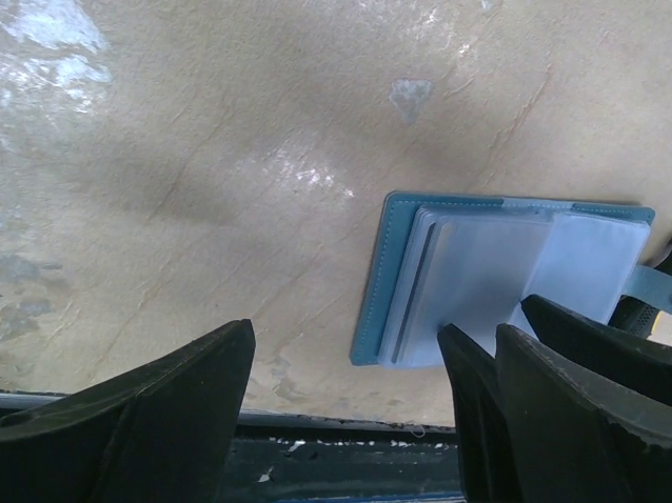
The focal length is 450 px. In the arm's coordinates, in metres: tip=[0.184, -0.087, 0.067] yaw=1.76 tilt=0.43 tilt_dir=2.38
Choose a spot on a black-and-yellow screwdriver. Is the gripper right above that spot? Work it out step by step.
Black-and-yellow screwdriver: pixel (636, 316)
Going straight down, the gripper lands at: (328, 237)
Offset right in the picture ≈ 0.185 m
Offset up in the picture ≈ -0.083 m
Picture right, in the arm's axes = (cos(yaw), sin(yaw)) = (cos(1.76), sin(1.76)) = (-0.188, 0.982)
Picture up, in the arm's axes = (-sin(yaw), cos(yaw)) = (-0.982, -0.188)
Move = offset right × picture right + offset up × picture up = 0.185 × (-0.188, 0.982) + (-0.083) × (-0.982, -0.188) = (0.047, 0.197) m
New position = tip + move = (0.184, -0.087) + (0.047, 0.197) = (0.231, 0.110) m
Length of the move = √(0.047² + 0.197²) = 0.203 m
Lined up (within 0.02 m)? 0.203 ≥ 0.02, so no
